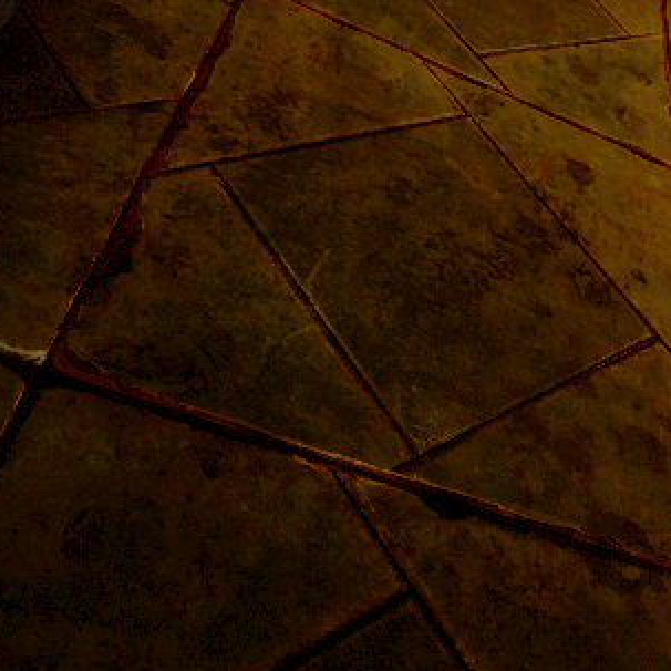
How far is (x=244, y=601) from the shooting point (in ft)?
2.92

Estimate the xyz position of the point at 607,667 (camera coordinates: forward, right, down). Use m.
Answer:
(0.98, 0.40, 0.49)

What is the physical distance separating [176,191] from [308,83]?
1.49 feet

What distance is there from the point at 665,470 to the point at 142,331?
0.92 meters

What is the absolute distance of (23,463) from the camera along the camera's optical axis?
911 millimetres

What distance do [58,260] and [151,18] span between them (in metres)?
0.65

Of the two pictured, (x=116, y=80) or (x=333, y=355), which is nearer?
(x=333, y=355)

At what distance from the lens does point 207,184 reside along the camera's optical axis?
4.23 ft

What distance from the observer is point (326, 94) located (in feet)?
5.06

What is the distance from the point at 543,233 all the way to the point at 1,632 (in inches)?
47.9

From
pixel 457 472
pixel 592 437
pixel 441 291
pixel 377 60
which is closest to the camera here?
pixel 457 472

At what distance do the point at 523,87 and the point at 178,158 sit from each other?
94 cm

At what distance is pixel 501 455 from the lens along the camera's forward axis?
3.75ft

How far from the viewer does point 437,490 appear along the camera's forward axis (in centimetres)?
107

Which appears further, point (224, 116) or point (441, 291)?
point (224, 116)

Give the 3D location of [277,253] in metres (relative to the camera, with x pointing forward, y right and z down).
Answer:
(1.25, -0.10, -0.14)

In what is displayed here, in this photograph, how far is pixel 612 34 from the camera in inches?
83.0

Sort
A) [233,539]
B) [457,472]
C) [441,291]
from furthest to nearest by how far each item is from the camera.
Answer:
[441,291] → [457,472] → [233,539]

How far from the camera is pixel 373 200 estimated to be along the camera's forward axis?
1399 millimetres

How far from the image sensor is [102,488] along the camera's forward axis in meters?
0.92

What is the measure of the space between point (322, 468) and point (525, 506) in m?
0.34

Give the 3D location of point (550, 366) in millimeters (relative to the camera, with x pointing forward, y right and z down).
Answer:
(1290, 396, 61)

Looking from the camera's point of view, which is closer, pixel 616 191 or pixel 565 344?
pixel 565 344
